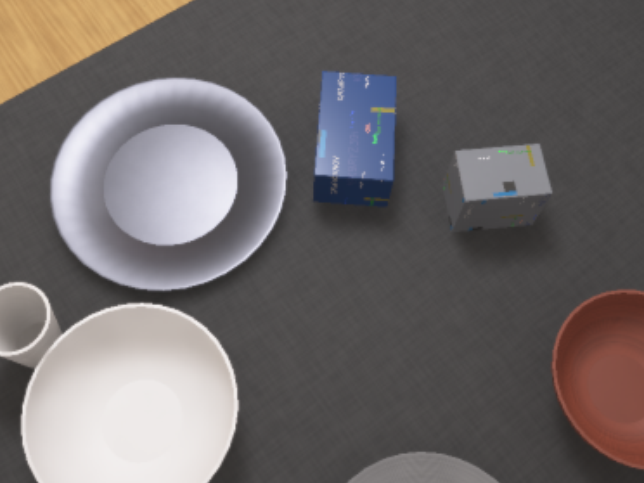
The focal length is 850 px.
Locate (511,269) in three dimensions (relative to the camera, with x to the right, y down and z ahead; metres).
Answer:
(0.197, 0.027, 0.888)

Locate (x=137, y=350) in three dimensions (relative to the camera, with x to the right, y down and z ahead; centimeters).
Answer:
(-17.7, 10.3, 83.1)

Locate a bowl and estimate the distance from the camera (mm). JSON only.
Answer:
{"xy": [128, 414], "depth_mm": 821}

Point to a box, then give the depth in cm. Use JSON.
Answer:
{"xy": [495, 187], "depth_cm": 83.0}

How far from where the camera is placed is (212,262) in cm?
86.6

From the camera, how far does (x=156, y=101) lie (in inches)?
36.76

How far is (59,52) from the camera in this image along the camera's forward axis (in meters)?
1.751

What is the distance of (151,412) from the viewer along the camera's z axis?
822 millimetres

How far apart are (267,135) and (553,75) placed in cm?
34.5

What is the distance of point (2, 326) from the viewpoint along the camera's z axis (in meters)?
0.807

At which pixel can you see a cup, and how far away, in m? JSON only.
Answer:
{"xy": [16, 324], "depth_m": 0.829}

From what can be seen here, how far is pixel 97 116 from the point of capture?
0.921 m

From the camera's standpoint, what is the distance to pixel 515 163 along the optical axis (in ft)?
2.756

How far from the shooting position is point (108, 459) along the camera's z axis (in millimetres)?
805
